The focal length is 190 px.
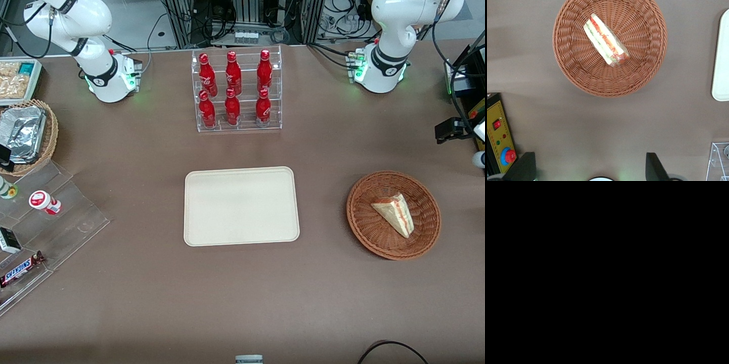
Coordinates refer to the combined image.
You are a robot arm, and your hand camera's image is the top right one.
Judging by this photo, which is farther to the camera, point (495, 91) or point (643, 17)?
point (495, 91)

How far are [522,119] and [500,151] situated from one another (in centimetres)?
12.0

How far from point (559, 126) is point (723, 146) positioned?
0.57 meters

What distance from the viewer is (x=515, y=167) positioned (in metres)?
0.12

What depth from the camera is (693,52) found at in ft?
1.76

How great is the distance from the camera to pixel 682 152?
65.8cm

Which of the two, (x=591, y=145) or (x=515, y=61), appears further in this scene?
(x=591, y=145)

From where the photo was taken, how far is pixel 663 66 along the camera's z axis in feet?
1.82

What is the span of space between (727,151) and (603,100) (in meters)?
0.46

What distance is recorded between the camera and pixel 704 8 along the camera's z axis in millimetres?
497

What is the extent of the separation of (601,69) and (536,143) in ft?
1.21

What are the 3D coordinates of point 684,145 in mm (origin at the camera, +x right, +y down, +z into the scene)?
(267, 193, 647)

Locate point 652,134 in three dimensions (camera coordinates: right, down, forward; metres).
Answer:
(0.152, 0.151, 0.637)

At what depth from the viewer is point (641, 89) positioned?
581 millimetres

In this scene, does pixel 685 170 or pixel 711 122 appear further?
pixel 685 170

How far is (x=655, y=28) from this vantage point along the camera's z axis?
0.48 m

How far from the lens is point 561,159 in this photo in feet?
2.27

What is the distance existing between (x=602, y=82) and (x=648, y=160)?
42.9 cm

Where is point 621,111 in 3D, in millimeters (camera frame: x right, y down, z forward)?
(42, 71, 612)

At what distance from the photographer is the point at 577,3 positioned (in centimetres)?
46.5

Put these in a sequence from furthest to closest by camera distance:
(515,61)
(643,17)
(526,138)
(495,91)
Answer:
1. (526,138)
2. (495,91)
3. (515,61)
4. (643,17)

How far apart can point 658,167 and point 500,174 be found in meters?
0.63

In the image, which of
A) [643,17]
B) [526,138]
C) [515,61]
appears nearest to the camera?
[643,17]
